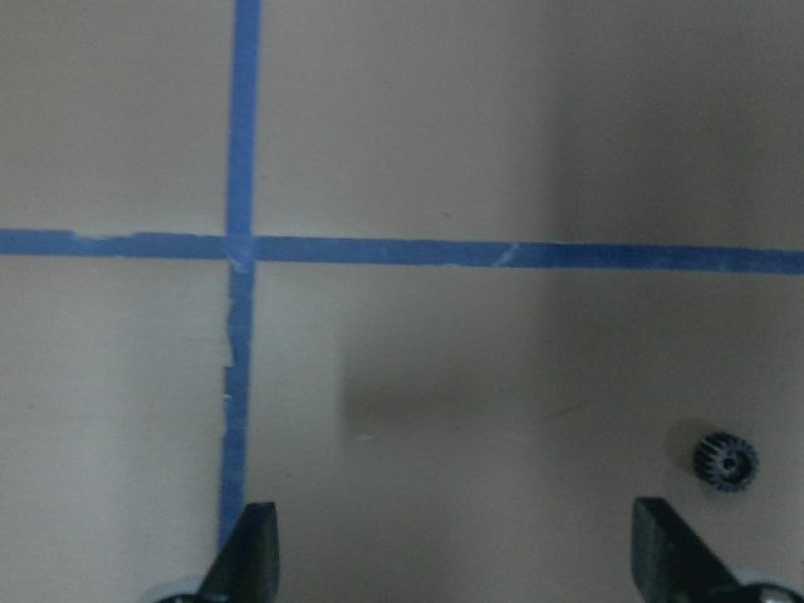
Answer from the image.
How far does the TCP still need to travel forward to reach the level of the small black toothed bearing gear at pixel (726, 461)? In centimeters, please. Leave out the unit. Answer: 7.1
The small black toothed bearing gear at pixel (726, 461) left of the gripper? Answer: No.
